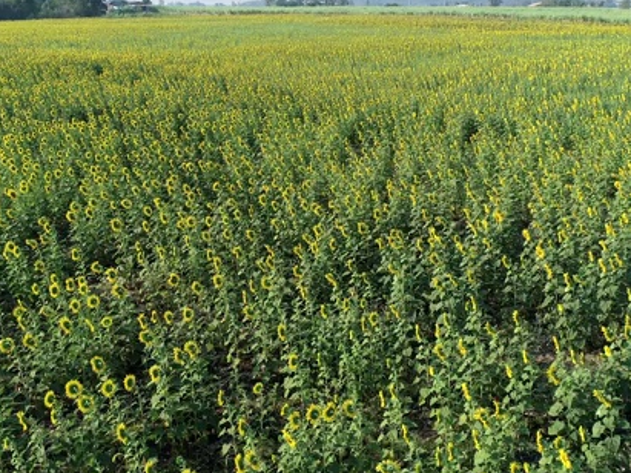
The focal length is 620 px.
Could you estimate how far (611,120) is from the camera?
12706 millimetres

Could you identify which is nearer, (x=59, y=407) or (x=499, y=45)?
(x=59, y=407)

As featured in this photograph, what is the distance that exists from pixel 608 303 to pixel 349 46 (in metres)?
26.3

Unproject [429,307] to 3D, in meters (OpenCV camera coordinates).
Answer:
(1.17, 0.73, 6.34)

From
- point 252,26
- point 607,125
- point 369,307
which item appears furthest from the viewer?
point 252,26

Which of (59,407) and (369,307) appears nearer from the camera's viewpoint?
(59,407)

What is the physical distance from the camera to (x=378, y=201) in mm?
8235

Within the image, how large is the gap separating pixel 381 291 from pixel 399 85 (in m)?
13.0

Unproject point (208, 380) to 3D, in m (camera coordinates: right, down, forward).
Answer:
(-0.90, 1.21, 5.29)

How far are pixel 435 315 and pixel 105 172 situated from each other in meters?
6.50

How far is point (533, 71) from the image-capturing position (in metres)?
20.0

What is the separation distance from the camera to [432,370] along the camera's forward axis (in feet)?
15.5

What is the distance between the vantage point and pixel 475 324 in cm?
508

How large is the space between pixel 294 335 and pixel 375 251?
2.39 m

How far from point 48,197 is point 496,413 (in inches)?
293

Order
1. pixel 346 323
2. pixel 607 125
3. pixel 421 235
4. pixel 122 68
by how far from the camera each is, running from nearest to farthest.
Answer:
pixel 346 323
pixel 421 235
pixel 607 125
pixel 122 68

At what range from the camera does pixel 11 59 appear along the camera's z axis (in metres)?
26.1

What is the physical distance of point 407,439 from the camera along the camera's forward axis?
3.99m

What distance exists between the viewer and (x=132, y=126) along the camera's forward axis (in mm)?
14147

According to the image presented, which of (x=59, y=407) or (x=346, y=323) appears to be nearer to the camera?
(x=59, y=407)

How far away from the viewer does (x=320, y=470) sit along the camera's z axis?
3.92 metres

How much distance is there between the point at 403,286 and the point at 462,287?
1.91 ft

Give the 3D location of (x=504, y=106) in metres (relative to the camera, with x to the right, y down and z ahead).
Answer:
(4.56, -3.13, 14.76)
